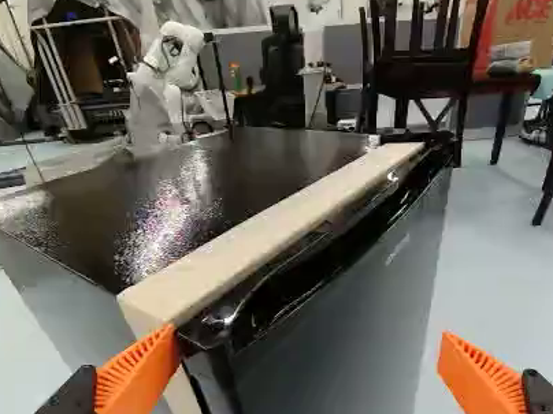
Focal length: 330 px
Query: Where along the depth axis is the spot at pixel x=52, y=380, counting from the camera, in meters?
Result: About 1.167 m.
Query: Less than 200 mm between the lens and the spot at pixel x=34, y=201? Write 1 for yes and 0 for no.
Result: 0
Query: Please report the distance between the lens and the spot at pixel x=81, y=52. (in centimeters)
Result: Roughly 518.3 cm.
